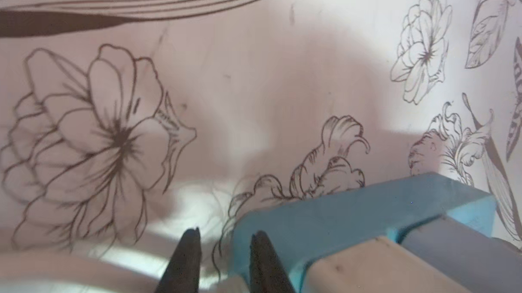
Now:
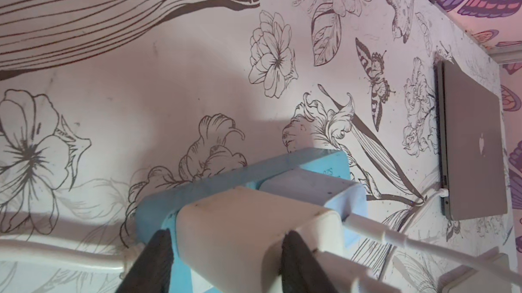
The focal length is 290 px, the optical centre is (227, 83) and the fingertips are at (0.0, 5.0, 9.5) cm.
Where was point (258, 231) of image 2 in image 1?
out of view
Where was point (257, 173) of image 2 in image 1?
[392, 212]
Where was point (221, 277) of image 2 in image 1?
out of view
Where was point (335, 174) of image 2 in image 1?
[478, 226]
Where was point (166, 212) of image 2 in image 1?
[292, 260]
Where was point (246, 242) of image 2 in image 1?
out of view
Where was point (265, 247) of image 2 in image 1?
out of view
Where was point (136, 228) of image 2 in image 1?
[231, 249]
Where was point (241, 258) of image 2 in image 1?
out of view
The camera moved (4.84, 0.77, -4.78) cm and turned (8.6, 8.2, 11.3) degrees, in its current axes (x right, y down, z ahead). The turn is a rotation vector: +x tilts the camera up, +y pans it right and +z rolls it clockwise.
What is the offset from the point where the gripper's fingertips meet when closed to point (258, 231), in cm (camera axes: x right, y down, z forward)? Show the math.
Same point in image 1: out of view, so can't triangulate
Estimated depth ~ 10.4 cm
Right of the camera ~ 1.1 cm
Down from the camera ~ 5.0 cm
Offset = (right, down, depth) - fingertips = (1.1, 5.0, 10.4) - (0.0, 5.0, 9.5) = (1.1, 0.0, 0.9) cm
Between the fingers? maybe
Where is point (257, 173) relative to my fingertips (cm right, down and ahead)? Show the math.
Same point in image 1: (392, 212)
Lens distortion: small
With the camera's turn undone = (392, 212) rotated by (-8.6, -8.2, -11.3) degrees = (376, 224)
Disparity in x = 376 - 257 = 119 px
Pixels from centre = 376 - 227 = 149 px
Depth = (focal length * move right - pixels from centre * move ahead) / disparity = (290 * 4.84 - 149 * (-4.78)) / 119 = (1403.6 - (-712.22)) / 119 = 2115.82 / 119 = 17.8 cm
Right of the camera ~ 1.8 cm
Down from the camera ~ 5.2 cm
Offset = (right, down, depth) - fingertips = (1.8, 5.2, 17.8) - (0.0, 5.0, 9.5) = (1.8, 0.2, 8.3) cm
Between the fingers? no
